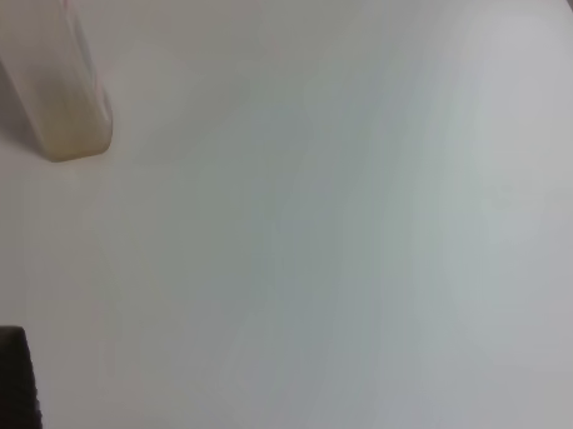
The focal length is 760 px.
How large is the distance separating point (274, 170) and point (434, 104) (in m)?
0.119

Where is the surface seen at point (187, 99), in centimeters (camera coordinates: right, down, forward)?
(-6.5, -7.5, 50.4)

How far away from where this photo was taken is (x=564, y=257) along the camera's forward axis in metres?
0.418

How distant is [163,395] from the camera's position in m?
0.376

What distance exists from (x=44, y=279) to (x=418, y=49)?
0.290 meters

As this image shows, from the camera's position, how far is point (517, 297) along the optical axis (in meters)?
0.403

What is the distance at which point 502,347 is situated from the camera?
385mm

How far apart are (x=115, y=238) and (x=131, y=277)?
29 mm

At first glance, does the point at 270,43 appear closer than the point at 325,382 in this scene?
No

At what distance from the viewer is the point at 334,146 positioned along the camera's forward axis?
475 millimetres

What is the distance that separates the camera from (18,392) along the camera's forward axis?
113 millimetres

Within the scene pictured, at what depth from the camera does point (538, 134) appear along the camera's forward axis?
477mm

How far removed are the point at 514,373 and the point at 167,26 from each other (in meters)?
0.339

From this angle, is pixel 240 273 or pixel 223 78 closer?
pixel 240 273

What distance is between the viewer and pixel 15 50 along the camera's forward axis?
16.06 inches

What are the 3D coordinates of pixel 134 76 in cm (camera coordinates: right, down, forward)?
(-10.1, -9.2, 51.8)

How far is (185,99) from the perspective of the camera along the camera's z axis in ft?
1.652

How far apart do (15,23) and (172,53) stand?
0.150 meters

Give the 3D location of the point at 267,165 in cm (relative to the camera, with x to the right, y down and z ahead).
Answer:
(-1.2, -3.0, 46.7)

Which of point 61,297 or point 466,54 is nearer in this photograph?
point 61,297

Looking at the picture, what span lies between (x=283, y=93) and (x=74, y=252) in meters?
0.170
